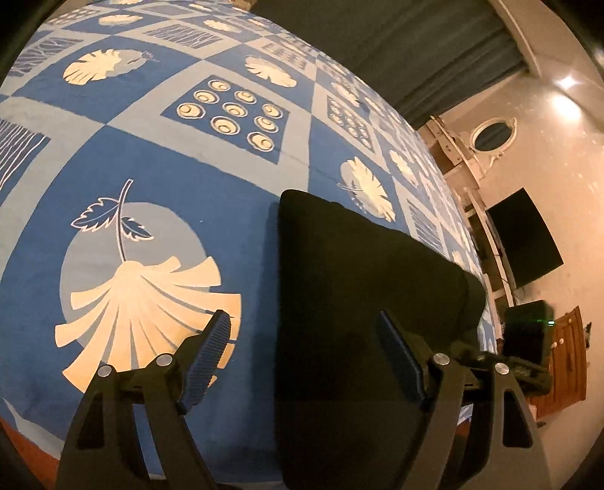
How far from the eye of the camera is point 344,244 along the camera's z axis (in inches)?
7.30

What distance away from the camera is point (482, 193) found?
6.150ft

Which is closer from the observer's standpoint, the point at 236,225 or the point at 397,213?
the point at 236,225

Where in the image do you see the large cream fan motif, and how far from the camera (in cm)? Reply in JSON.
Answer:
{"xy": [147, 301], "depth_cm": 11.1}

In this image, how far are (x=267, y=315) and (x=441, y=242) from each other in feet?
1.609

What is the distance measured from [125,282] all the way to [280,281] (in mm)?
109

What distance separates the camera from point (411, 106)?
2376mm

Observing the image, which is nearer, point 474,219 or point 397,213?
point 397,213

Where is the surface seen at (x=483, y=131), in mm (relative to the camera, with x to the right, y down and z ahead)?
(2376, -1602, 2044)

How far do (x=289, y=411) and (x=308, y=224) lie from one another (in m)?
0.139

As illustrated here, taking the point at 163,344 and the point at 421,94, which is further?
the point at 421,94

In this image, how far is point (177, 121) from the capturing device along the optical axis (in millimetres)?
183

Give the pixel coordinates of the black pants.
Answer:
[362, 301]

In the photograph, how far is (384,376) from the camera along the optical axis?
135 mm

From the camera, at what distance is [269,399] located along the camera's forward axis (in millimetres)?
128

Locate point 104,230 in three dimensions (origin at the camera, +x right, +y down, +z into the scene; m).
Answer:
(-0.126, -0.014, 0.108)

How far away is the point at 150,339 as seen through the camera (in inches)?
4.05

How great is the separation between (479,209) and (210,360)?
7.575ft

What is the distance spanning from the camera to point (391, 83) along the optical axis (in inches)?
84.53
